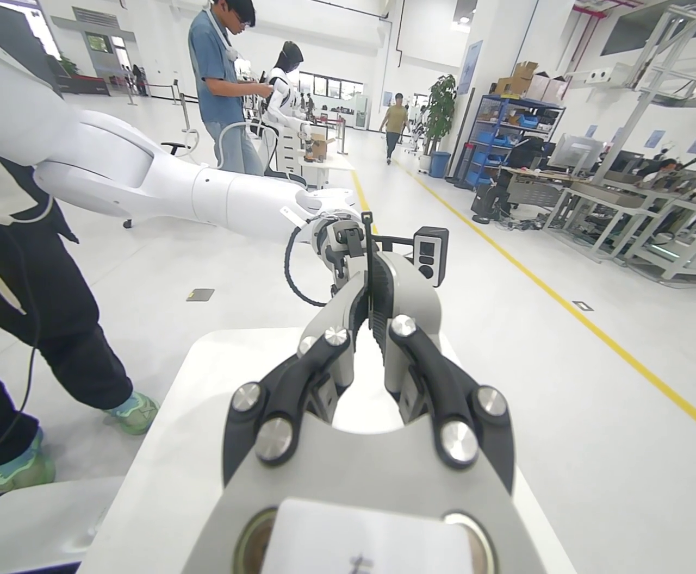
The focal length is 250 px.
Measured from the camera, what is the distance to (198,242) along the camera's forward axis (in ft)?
6.70

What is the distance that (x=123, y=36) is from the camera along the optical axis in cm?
474.9

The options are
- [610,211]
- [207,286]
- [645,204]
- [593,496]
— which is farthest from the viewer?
[610,211]

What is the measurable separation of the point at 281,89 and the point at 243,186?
99.18 inches

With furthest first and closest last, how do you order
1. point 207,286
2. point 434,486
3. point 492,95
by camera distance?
1. point 492,95
2. point 207,286
3. point 434,486

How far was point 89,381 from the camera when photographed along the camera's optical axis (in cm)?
76.0

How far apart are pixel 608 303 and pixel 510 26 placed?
4.38 m

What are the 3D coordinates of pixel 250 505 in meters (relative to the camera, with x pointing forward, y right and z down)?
(0.049, -0.024, 0.048)

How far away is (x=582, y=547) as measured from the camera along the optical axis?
82.8 centimetres

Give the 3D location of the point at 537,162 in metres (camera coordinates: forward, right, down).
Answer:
(3.389, 2.363, -1.480)

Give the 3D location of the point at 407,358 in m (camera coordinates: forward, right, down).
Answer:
(0.082, 0.013, 0.031)

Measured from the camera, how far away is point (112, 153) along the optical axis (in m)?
0.30

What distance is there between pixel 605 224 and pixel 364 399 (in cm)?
420.4

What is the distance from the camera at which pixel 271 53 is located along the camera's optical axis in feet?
18.55

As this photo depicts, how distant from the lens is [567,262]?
107.35 inches

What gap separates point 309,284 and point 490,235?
2.43 meters

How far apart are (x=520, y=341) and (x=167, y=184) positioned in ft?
6.26

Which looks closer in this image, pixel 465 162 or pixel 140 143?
pixel 140 143

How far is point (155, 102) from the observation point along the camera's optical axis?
18.086ft

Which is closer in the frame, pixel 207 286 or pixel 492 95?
pixel 207 286

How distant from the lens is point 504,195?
11.288 feet

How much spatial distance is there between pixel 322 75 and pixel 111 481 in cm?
749.1
